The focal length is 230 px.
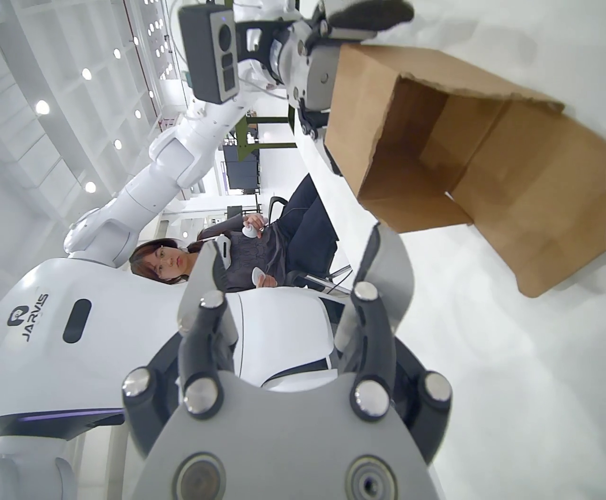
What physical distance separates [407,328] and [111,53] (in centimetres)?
794.7

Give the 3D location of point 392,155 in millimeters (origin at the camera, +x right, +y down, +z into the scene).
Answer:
(89, -75, 202)

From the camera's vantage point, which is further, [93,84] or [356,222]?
[93,84]

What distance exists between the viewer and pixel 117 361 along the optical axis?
1.060 feet

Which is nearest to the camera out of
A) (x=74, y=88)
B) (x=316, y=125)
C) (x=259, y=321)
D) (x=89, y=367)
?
(x=316, y=125)

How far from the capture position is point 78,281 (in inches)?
13.93

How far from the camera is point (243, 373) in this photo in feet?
1.294

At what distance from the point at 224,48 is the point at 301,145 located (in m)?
0.446

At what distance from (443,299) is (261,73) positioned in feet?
1.025

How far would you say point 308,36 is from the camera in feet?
0.571

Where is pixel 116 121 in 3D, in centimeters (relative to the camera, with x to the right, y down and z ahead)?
(-439.3, -283.5, 530.1)

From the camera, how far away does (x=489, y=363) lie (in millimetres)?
153

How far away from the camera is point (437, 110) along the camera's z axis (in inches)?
6.81

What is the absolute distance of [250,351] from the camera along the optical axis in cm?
41.0

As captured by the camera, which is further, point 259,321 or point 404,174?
point 259,321

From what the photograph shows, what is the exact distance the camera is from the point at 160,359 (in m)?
0.071

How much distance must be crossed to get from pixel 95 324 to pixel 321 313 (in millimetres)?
404

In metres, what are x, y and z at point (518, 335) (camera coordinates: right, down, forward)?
(0.145, 0.064, 0.131)

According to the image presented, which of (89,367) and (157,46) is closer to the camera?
(89,367)

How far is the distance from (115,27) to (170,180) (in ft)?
25.806

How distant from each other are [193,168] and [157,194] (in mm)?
109

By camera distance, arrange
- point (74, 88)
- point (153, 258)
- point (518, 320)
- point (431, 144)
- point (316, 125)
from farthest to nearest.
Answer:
1. point (74, 88)
2. point (153, 258)
3. point (316, 125)
4. point (431, 144)
5. point (518, 320)

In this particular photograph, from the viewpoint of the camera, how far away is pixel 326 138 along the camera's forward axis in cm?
20.4
